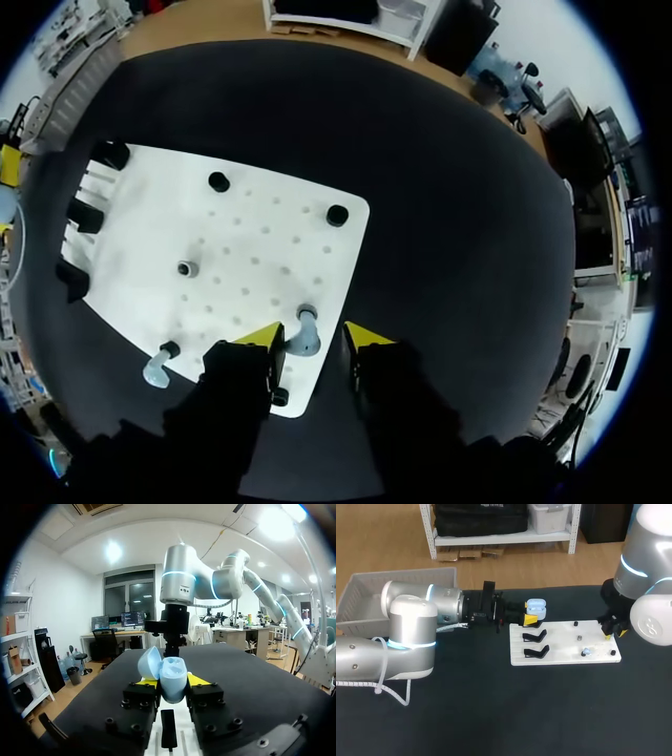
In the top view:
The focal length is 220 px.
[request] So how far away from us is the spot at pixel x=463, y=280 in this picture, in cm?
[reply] 14.6 cm
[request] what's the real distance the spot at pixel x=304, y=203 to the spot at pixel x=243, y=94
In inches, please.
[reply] 4.9 in
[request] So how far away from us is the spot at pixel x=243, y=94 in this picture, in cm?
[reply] 15.7 cm
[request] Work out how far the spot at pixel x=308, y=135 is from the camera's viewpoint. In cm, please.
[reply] 15.3 cm
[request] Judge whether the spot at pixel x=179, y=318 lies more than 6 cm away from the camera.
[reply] Yep
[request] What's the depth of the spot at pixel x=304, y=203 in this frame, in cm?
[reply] 14.1 cm
